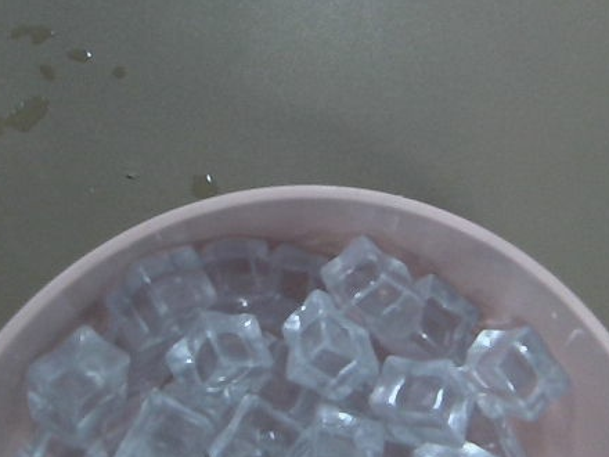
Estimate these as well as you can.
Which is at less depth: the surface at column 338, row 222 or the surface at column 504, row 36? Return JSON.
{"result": "surface at column 338, row 222"}
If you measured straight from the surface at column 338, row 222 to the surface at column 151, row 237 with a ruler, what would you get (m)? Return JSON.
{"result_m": 0.053}
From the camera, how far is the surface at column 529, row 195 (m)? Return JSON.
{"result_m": 0.283}
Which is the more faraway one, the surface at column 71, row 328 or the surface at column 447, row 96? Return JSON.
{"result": "surface at column 447, row 96"}
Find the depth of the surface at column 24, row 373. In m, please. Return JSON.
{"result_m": 0.175}
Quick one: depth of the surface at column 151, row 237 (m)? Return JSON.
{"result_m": 0.165}
